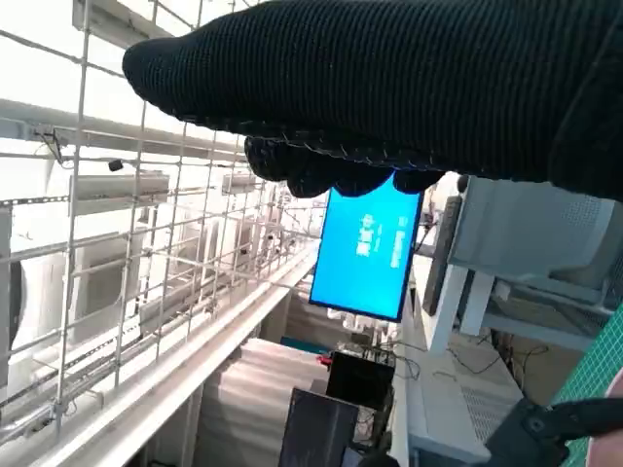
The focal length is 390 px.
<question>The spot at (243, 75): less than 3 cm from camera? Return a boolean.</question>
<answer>false</answer>
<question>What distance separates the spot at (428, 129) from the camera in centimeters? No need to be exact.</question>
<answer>6 cm</answer>
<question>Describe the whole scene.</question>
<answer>The view is of a bright indoor work area, with a pale wire mesh barrier running along the left and equipment behind it. A blue screen with white writing is lit near the middle, with dark box-like objects and cables below it. A black ribbed glove-like hand fills much of the top, and pale grey furniture or equipment stands on the right.</answer>
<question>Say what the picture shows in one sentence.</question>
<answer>A black, ribbed, glove-like hand reaches across the top of a bright indoor work area with a wire mesh barrier and a lit blue screen.</answer>
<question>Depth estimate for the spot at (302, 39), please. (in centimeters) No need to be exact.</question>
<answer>6 cm</answer>
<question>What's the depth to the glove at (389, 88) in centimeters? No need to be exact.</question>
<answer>6 cm</answer>
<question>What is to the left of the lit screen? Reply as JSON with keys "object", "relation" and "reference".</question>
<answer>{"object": "wire mesh", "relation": "left of", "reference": "lit screen"}</answer>
